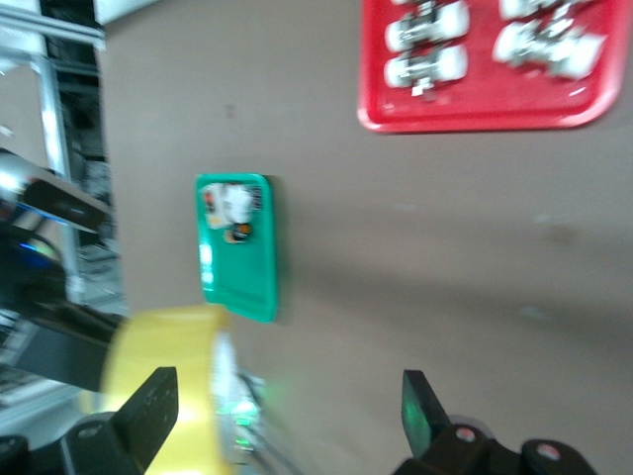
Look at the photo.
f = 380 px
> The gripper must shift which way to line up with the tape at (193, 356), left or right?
Left
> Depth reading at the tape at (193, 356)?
20.0 cm
